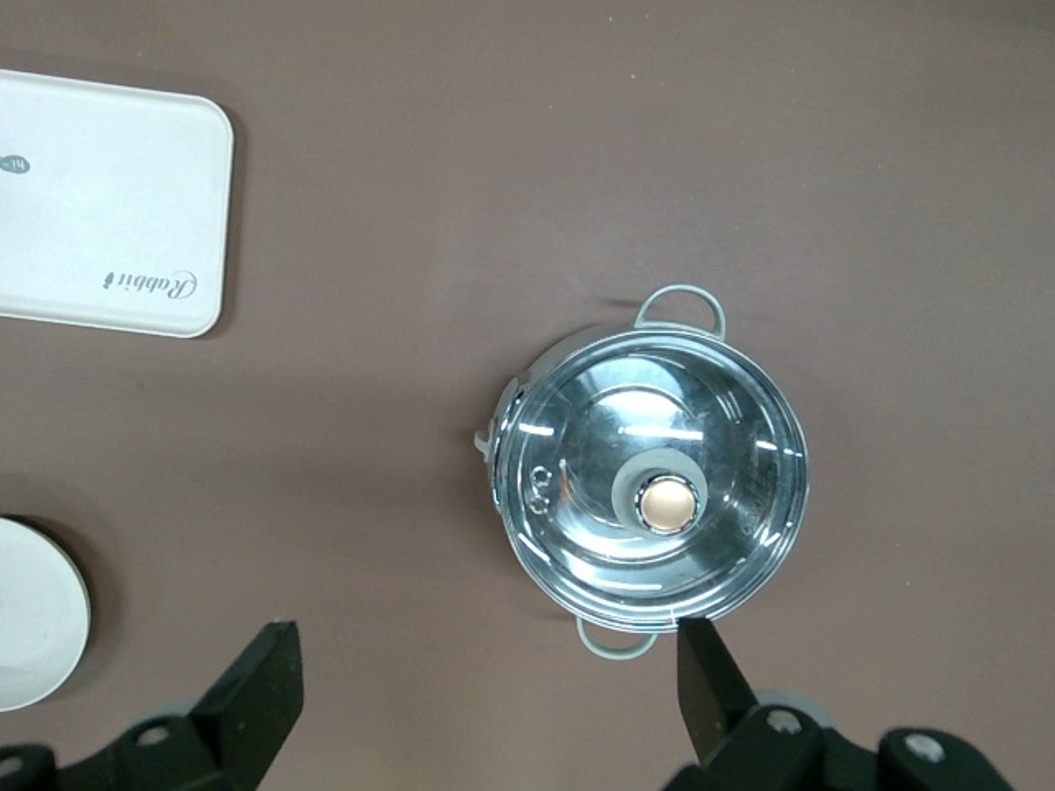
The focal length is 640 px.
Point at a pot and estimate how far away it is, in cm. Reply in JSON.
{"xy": [620, 416], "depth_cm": 58.9}
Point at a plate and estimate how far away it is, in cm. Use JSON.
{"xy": [45, 610], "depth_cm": 63.3}
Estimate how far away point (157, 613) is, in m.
0.65
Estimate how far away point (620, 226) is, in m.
0.61
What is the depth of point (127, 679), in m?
0.66
